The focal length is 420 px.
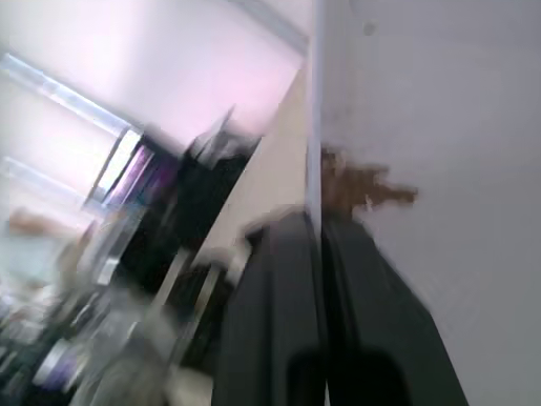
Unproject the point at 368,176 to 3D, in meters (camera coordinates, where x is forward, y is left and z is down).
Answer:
(0.116, -0.027, -0.008)

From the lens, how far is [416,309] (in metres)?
0.07

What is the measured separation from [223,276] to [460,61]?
198mm

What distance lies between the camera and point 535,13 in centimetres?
13.4

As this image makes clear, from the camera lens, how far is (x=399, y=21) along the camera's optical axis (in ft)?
0.42

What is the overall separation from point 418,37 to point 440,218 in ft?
0.19

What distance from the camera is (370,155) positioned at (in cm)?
11.8

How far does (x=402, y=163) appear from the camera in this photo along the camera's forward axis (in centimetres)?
11.7

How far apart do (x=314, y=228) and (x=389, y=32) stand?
0.258ft

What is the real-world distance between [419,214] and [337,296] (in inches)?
2.25

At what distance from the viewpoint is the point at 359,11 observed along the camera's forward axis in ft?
0.42

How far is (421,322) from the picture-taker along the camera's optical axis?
0.07 metres

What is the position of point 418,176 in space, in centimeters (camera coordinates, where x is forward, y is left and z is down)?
(11.7, -4.2, -0.8)

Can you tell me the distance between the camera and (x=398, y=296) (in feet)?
0.22

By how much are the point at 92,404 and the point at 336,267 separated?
0.995 ft

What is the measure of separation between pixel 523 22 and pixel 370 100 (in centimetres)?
6.2

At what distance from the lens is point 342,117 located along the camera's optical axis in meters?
0.12

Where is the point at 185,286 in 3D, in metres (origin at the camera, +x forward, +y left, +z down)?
(0.273, 0.056, 0.054)
